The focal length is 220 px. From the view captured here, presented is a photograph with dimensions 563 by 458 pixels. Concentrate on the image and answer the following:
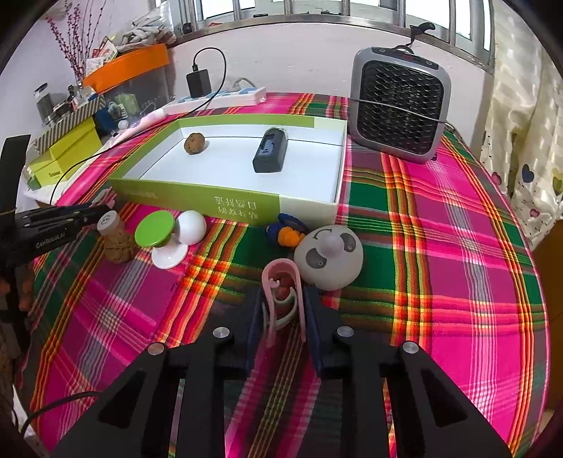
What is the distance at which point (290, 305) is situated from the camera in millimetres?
114

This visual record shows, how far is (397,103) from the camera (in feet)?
0.57

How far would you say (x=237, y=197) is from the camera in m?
0.15

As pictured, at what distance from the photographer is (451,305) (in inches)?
4.37

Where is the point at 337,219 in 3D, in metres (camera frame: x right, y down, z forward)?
(0.045, -0.013, 0.166)

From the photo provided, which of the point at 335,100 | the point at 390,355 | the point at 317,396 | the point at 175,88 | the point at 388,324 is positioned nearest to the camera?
the point at 390,355

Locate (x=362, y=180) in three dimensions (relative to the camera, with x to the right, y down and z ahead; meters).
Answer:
(0.081, -0.054, 0.197)

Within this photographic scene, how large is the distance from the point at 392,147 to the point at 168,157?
0.29 meters

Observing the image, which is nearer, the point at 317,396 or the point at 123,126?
the point at 317,396

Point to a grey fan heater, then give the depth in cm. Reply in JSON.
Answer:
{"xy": [401, 106], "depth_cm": 17.4}

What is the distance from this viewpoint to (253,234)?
0.16 m

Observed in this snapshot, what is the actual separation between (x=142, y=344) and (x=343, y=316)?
0.13m

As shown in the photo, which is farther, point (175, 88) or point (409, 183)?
point (175, 88)

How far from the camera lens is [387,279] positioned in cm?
13.0

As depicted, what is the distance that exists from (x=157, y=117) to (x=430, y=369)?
0.56 m

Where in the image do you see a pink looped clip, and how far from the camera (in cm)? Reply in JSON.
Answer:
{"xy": [283, 299], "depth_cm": 11.5}

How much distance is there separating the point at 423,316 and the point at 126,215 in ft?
0.91

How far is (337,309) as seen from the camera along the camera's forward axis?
0.12 meters

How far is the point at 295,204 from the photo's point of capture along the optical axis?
13.6cm
